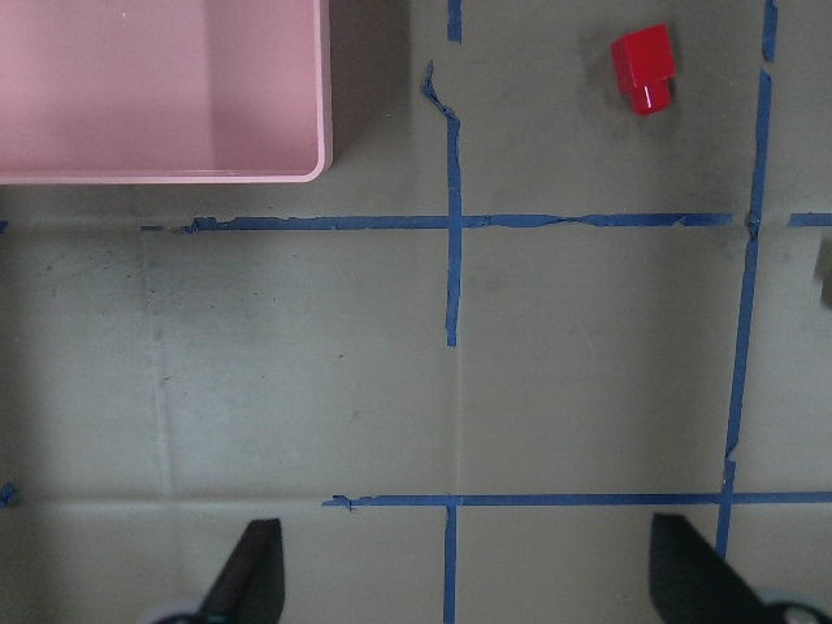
**Question:** Report the horizontal and vertical correction that brings the gripper in line with the red block.
**Answer:** For a straight-on approach to the red block, shift the end effector 5.8 inches right and 8.1 inches up.

**Question:** remaining gripper advance to the red block?
**Answer:** The forward offset of the red block from the gripper's fingertips along the gripper's axis is 11.3 inches.

